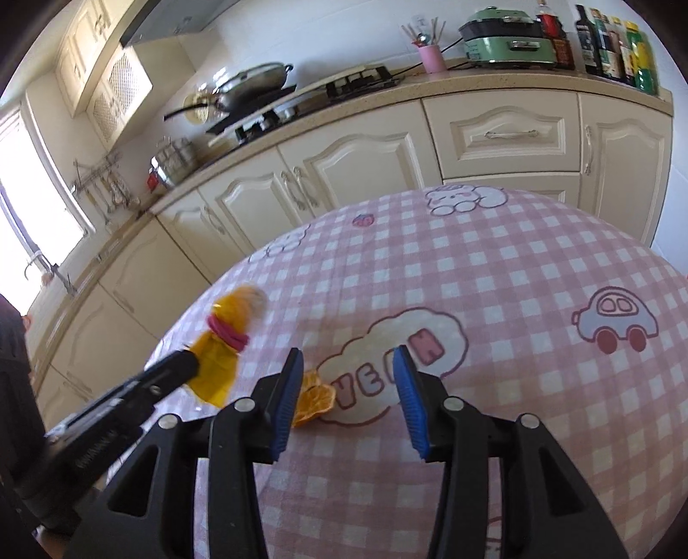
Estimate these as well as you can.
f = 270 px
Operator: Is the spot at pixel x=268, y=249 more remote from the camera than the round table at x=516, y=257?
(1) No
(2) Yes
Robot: 2
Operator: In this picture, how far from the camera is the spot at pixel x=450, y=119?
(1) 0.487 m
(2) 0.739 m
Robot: 1
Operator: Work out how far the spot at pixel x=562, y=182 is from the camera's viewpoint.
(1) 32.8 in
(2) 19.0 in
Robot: 2
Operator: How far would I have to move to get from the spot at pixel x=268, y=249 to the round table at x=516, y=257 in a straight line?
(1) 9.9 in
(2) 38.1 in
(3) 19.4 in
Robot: 1
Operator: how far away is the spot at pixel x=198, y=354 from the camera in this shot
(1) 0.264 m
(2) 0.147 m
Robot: 2
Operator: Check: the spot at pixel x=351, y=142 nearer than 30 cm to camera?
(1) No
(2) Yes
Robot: 1
